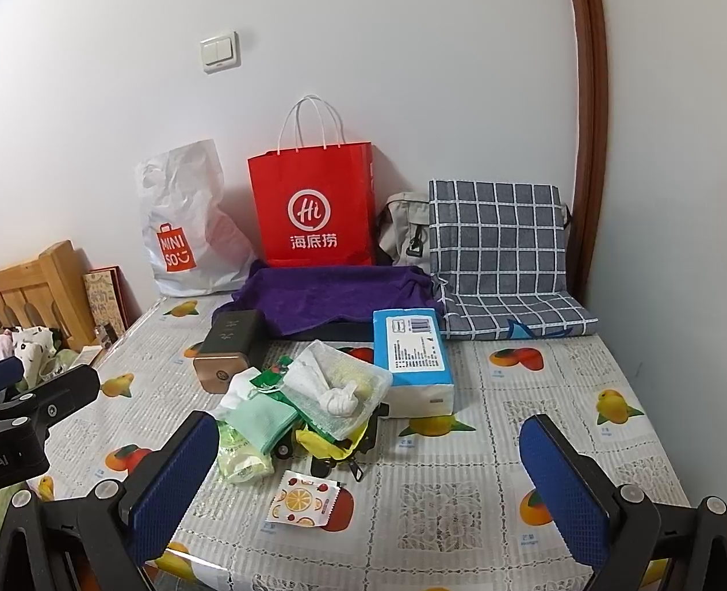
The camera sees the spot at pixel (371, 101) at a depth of 0.664 m.
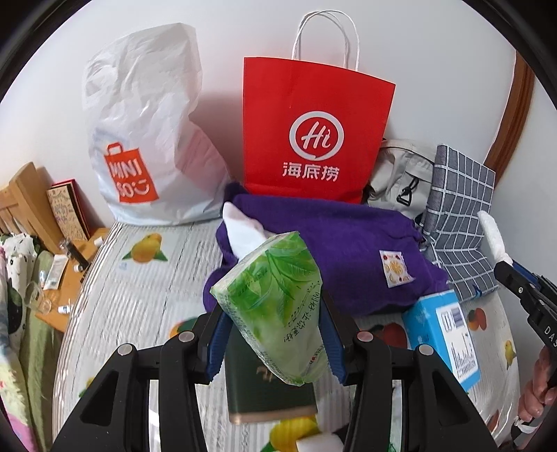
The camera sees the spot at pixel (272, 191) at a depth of 0.378 m.
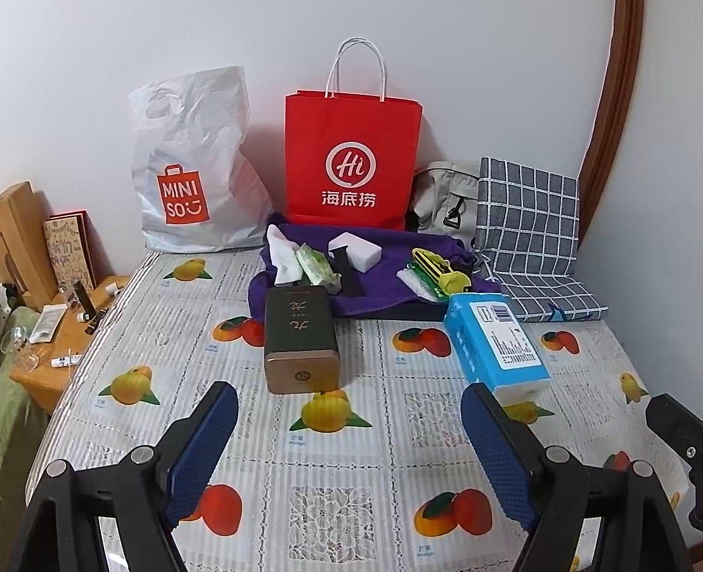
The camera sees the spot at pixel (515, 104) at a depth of 0.579 m.
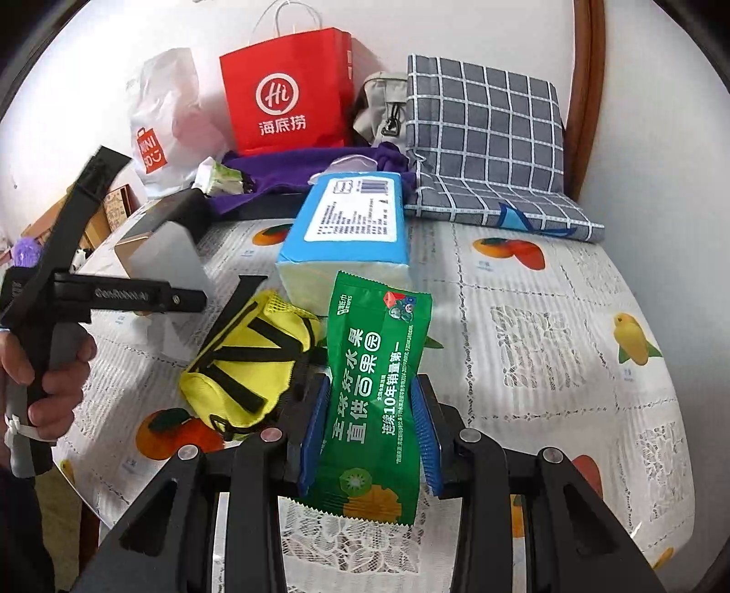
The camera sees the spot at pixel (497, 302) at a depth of 0.220 m.
